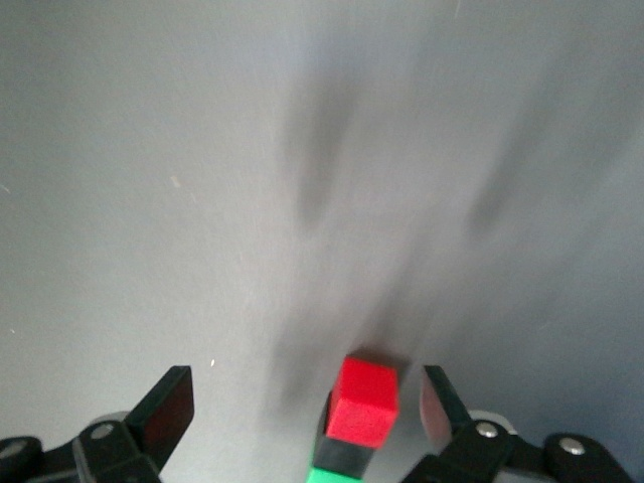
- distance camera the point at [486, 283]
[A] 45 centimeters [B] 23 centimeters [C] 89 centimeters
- B
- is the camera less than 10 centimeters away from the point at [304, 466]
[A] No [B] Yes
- A
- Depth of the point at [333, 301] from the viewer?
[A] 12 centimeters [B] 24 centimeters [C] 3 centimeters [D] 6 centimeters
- B
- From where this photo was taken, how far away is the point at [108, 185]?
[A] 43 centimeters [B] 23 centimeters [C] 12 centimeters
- B
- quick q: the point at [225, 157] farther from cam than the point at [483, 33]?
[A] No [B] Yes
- B
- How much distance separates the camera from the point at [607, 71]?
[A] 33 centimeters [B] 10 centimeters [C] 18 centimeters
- C
